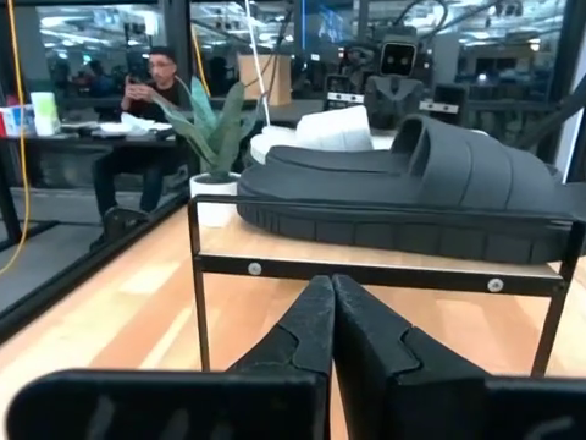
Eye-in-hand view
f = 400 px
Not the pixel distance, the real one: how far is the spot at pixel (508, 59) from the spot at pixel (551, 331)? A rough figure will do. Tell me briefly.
~404 centimetres
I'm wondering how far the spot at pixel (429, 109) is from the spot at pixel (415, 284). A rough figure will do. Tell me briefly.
Around 39 centimetres, point to point.
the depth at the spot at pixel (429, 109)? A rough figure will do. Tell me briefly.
53 centimetres, roughly.
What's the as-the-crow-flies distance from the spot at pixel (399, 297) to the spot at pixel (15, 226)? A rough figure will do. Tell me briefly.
approx 321 centimetres
